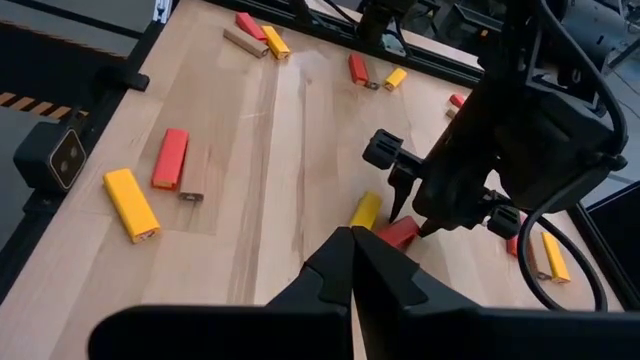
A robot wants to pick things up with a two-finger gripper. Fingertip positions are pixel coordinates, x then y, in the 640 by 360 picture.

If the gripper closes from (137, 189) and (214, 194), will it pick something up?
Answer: No

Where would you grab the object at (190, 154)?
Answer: [[146, 160], [217, 170]]

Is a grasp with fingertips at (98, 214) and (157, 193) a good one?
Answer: Yes

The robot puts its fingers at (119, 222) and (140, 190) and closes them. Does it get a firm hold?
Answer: No

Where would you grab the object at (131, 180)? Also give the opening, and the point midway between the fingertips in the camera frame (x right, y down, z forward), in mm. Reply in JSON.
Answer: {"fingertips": [[104, 216], [155, 198]], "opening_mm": 46, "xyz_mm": [-182, 24, 306]}

